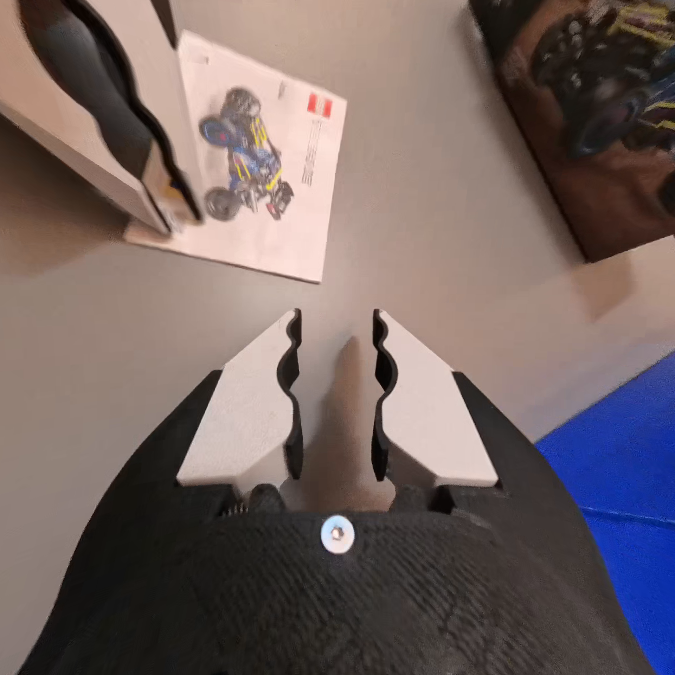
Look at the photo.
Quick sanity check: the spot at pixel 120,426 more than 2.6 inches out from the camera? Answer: yes
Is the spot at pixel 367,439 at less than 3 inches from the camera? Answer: no
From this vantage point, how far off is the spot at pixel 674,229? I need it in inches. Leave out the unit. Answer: 7.6
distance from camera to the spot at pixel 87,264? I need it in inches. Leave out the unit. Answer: 5.5
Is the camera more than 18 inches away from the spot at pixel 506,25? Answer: no
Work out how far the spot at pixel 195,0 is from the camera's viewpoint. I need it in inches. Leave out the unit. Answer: 7.0
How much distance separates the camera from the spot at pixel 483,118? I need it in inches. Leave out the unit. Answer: 9.4
